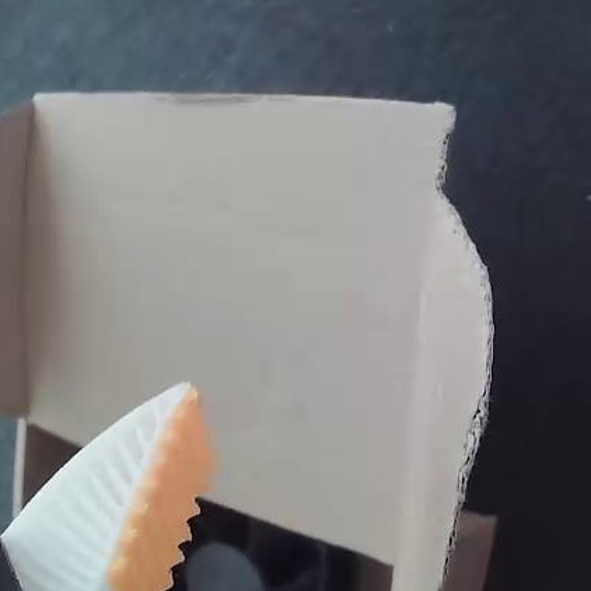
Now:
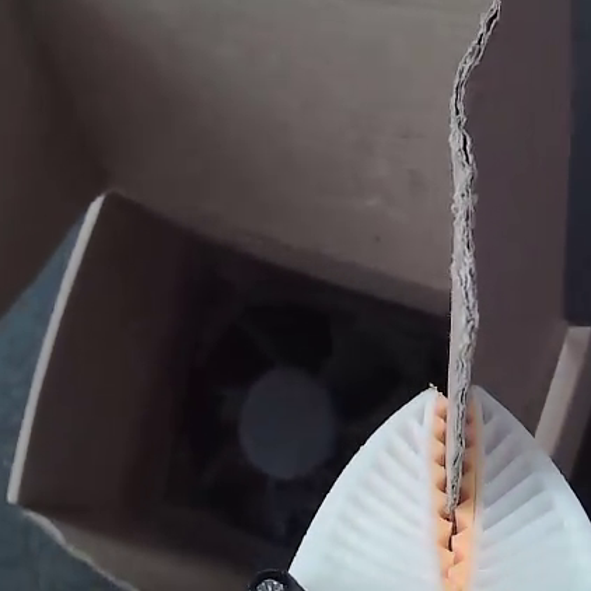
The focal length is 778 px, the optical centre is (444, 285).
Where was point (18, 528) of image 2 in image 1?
out of view
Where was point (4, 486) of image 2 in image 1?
out of view
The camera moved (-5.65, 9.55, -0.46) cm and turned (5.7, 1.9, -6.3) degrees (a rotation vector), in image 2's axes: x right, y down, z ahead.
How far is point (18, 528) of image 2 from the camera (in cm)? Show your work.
Same point in image 1: out of view, so can't triangulate
Depth ≈ 33.1 cm
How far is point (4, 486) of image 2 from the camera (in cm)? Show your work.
Same point in image 1: out of view, so can't triangulate
Depth ≈ 33.8 cm
